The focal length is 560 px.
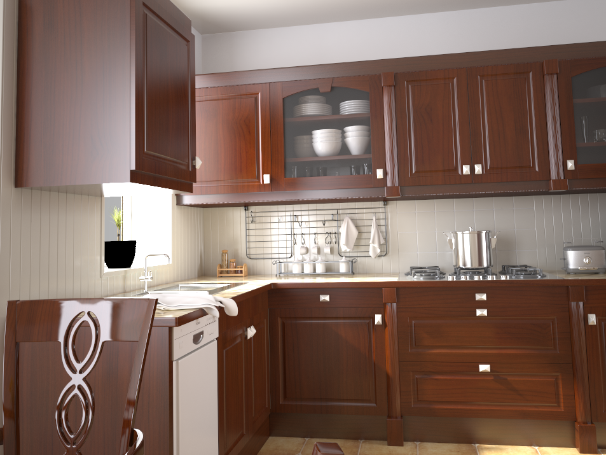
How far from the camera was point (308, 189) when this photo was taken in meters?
3.15

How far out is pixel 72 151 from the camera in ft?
6.35

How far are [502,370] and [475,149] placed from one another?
1130 mm

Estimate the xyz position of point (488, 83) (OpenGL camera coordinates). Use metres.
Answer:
(1.00, 0.77, -2.96)

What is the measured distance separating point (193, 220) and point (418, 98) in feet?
5.17

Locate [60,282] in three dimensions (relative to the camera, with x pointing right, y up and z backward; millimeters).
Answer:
(-949, -215, -2239)

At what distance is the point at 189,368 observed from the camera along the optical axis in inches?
77.9

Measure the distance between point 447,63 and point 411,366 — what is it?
5.33 ft

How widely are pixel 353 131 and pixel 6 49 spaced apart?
1.77 m

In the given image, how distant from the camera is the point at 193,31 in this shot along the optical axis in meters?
3.63

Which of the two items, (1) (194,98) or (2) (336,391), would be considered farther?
(2) (336,391)

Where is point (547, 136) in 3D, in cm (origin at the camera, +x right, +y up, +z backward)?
(128, 48, -290)

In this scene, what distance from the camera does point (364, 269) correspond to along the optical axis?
3.55m

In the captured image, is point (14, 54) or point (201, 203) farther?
point (201, 203)

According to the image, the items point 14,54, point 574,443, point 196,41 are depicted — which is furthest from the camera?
point 196,41

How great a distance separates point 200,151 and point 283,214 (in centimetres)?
70

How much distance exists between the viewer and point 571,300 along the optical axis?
2.74m

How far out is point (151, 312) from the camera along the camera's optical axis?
3.92ft

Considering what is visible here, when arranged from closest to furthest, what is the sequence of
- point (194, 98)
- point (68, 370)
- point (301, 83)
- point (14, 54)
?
1. point (68, 370)
2. point (14, 54)
3. point (194, 98)
4. point (301, 83)

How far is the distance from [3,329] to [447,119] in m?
2.28

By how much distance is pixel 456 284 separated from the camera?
2837 millimetres

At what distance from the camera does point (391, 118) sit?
304 cm

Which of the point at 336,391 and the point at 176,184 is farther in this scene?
the point at 336,391
